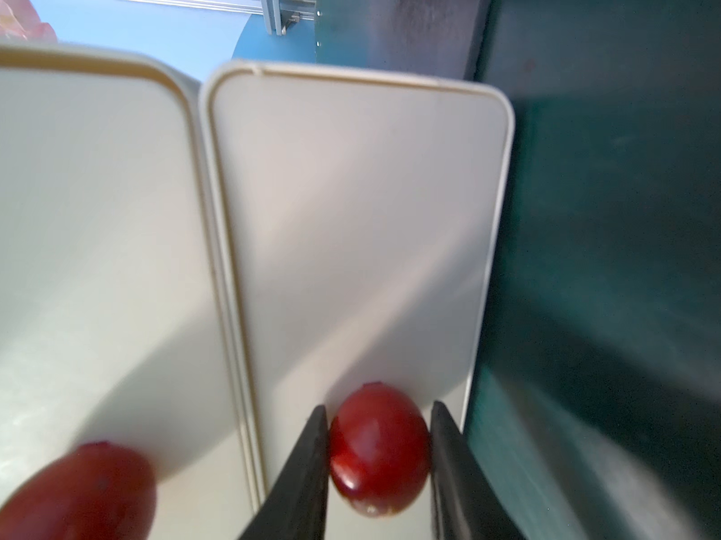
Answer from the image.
[request] Along the viewing direction, how far away is the lowest cream drawer seen at [362, 234]? In centimeters, please.
[reply] roughly 7.5 cm
[request] Along the viewing direction, how far away is pixel [525, 285]? In centimeters, please.
[reply] roughly 8.0 cm
[request] Along the viewing direction, how far away is pixel [55, 267]? In centimeters, please.
[reply] roughly 6.7 cm
